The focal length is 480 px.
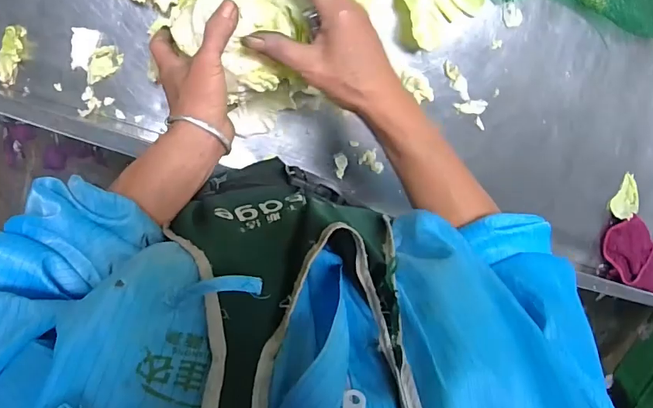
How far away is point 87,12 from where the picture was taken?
439mm

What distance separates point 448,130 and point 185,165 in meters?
0.323

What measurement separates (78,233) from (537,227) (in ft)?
1.123

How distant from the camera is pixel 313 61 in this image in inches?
13.92

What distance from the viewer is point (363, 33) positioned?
348 mm

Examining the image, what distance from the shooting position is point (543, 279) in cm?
33.0

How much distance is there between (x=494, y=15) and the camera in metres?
0.501

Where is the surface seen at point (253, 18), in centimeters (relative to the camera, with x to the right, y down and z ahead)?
(-5.4, -14.9, 36.3)

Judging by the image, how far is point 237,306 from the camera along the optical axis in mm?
244

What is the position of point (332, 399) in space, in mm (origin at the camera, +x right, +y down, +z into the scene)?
(7, 85, 199)

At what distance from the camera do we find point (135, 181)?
34.4cm

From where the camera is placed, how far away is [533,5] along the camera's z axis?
50.8cm

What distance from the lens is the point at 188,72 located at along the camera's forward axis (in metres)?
0.363

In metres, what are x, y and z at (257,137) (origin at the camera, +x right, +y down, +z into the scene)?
(-0.077, -0.073, 0.524)
